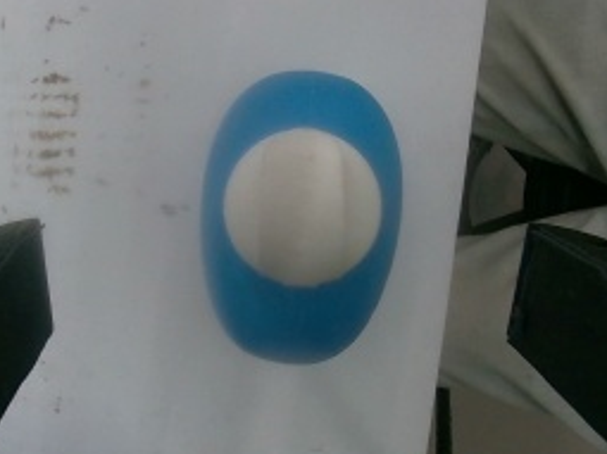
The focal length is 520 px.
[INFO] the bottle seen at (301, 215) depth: 10.4 centimeters
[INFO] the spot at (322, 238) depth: 10.6 centimeters
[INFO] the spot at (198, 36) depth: 28.7 centimeters
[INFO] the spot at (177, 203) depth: 29.7 centimeters
